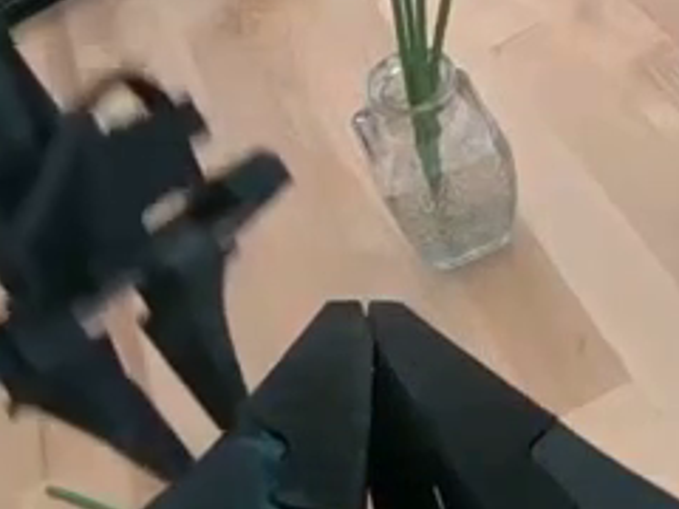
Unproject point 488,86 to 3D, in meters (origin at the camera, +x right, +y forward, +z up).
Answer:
(0.094, 0.588, 0.109)

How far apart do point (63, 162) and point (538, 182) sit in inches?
12.18

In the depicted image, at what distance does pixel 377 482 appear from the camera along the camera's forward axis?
0.092 meters

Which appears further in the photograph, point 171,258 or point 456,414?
point 171,258

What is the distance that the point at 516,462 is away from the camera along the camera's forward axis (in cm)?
6.9

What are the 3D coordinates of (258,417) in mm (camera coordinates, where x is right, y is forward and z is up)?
(-7, 75, -13)

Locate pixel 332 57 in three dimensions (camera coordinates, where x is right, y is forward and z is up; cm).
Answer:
(-0.6, 64.9, 14.1)

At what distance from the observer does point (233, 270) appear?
22.37 inches

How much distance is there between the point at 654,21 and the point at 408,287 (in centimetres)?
23.5

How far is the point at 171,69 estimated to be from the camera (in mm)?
698

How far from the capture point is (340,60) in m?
0.646

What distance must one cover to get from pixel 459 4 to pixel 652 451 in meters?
0.341

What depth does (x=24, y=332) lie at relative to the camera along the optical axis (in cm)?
30.0

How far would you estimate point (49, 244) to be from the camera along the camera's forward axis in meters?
0.305

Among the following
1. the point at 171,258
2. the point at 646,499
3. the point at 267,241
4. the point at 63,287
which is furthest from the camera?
the point at 267,241

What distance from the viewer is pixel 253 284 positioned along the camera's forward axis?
55.6 cm

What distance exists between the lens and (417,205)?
457 mm

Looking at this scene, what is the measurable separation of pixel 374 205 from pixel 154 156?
0.822 feet

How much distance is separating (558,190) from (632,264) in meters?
0.064

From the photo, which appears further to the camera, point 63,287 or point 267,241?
point 267,241

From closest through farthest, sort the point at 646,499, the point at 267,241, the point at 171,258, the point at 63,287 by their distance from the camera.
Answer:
the point at 646,499 < the point at 63,287 < the point at 171,258 < the point at 267,241

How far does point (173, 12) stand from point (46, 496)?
40.2cm
